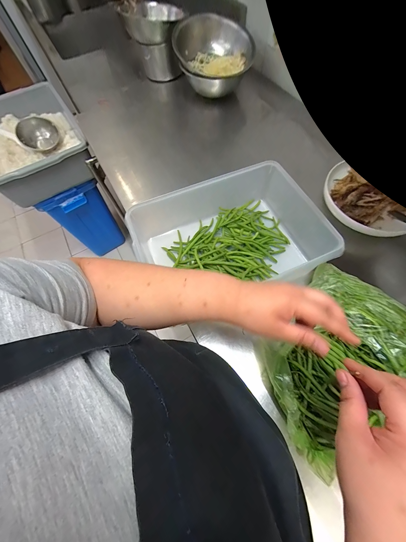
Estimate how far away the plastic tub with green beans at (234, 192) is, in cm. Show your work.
Endpoints: (140, 261), (313, 203)
True size ≈ 39.2 cm
Size in pixels = √((313 − 140)² + (261 − 203)²) = 182 px
Focal length ≈ 210 px
Depth = focal length × true size / size in pixels = 210 × 39.2 / 182 = 45.2 cm
